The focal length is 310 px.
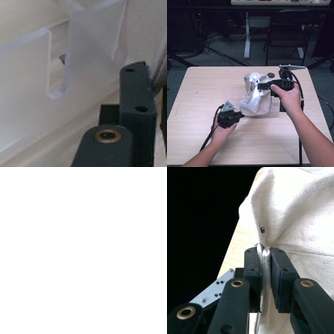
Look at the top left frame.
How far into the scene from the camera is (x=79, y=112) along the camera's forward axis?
6.96 inches

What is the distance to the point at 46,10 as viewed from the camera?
205 millimetres

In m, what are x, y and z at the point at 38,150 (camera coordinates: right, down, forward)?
(-0.022, 0.034, 0.162)

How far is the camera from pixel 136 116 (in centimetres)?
8.1

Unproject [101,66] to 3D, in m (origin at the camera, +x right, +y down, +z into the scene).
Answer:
(0.009, -0.008, 0.157)

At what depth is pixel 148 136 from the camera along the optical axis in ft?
0.27

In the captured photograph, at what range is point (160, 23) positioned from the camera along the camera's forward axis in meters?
0.10

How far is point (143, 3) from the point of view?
0.375 ft

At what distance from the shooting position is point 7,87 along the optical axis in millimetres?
121

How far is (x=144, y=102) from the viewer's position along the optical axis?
86 millimetres

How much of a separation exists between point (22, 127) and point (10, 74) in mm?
38

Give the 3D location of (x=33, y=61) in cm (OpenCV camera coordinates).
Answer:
(-1.8, -0.8, 12.1)

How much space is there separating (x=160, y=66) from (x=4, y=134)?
7.7 cm

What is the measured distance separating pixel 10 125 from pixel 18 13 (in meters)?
0.08

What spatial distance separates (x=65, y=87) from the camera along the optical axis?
14.9cm
